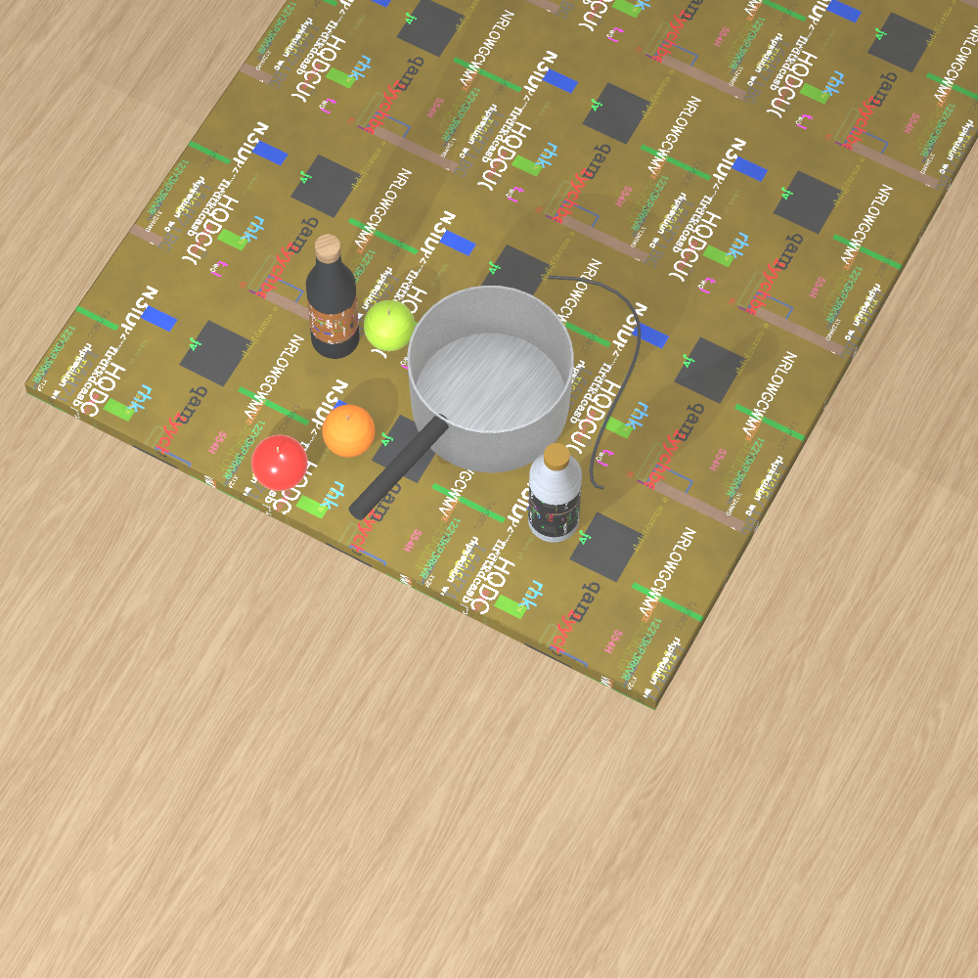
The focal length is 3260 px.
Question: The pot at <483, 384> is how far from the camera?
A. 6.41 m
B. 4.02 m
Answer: B

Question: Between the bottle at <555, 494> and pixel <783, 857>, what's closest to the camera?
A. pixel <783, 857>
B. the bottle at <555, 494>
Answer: B

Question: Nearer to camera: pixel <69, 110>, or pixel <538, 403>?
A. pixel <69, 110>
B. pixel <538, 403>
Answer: B

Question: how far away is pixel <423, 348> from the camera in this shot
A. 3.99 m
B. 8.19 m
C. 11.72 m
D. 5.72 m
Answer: A

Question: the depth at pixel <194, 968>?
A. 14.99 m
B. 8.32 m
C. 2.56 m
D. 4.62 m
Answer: D

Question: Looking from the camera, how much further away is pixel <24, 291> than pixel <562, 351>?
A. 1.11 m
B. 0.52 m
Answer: A

